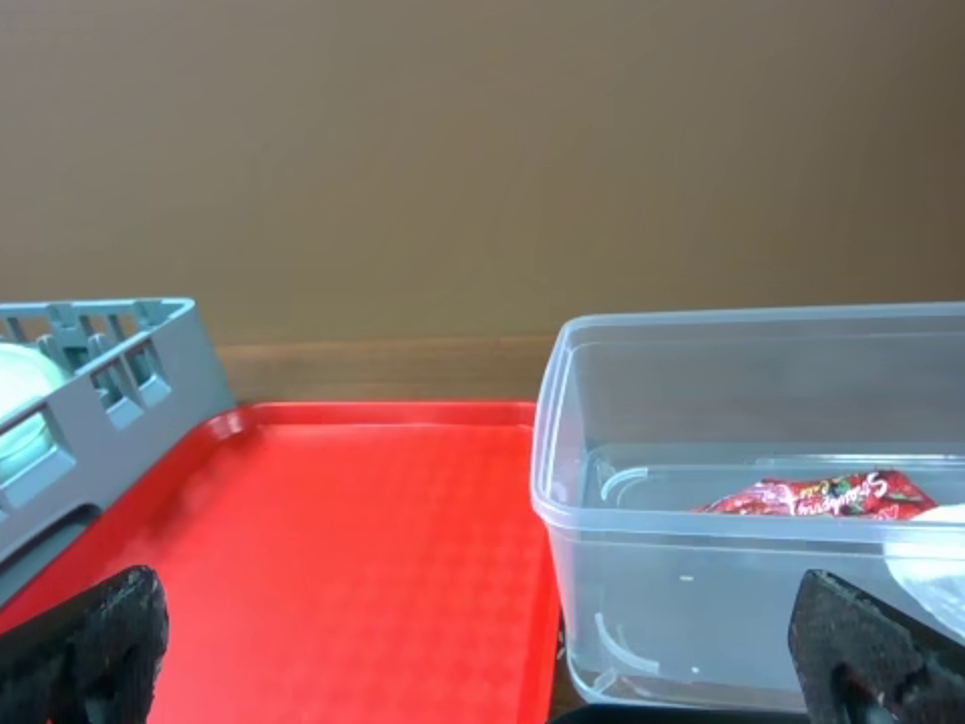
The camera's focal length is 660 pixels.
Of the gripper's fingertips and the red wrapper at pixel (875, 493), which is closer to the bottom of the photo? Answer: the gripper's fingertips
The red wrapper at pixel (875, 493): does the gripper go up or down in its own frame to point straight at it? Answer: down
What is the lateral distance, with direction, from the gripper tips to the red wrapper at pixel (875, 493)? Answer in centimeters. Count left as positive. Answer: -21
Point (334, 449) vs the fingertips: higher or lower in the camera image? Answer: higher
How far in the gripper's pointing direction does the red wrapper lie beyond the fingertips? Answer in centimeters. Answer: 21
